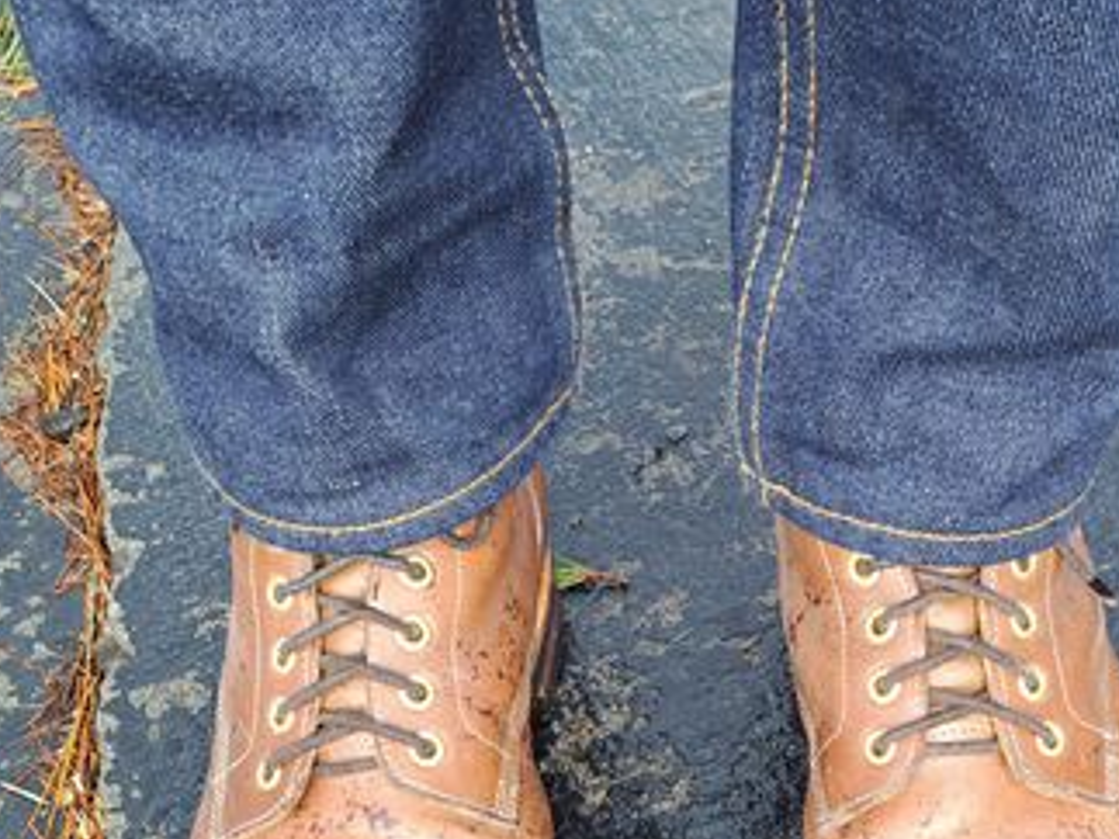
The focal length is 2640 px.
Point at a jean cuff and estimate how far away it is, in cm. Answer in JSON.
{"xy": [403, 500], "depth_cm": 73.6}
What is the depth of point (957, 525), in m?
0.723
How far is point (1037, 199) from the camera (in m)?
0.638
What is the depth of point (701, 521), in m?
0.922
